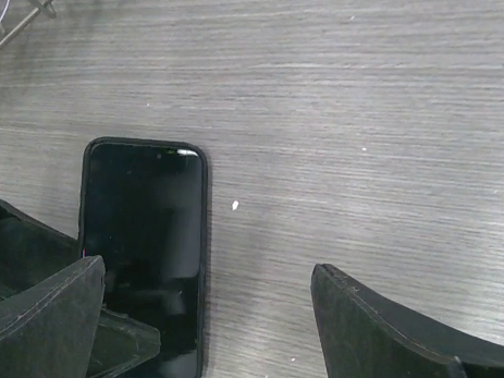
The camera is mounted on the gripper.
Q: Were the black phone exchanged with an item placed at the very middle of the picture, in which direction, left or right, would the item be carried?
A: left
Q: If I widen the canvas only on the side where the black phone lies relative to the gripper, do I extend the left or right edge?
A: left
